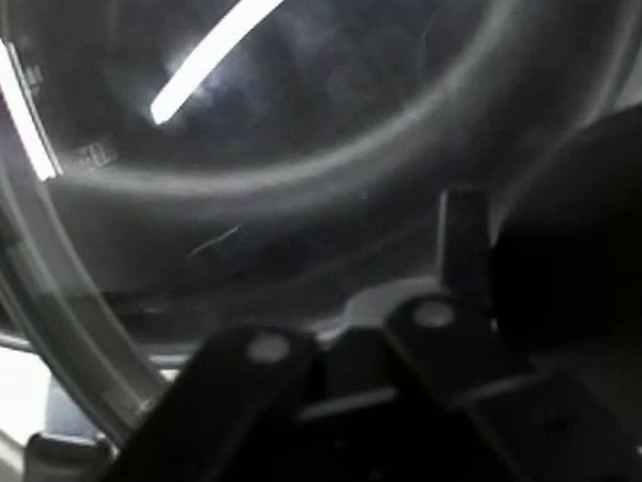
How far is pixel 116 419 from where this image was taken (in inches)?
9.49

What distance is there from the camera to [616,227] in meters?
0.139

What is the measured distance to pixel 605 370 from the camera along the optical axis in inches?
5.64

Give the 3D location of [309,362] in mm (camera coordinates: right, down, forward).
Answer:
(-1, 13, 117)

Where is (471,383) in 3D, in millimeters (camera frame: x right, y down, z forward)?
(15, 14, 108)

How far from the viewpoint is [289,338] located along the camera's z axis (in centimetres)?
12.1

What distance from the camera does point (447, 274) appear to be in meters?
0.136

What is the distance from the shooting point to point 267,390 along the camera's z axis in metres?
0.112

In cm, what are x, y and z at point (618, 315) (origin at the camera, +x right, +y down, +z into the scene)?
(4.1, 1.0, 14.2)

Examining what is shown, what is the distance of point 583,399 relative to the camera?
0.325 ft

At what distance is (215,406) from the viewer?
111mm

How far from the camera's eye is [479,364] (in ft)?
0.370
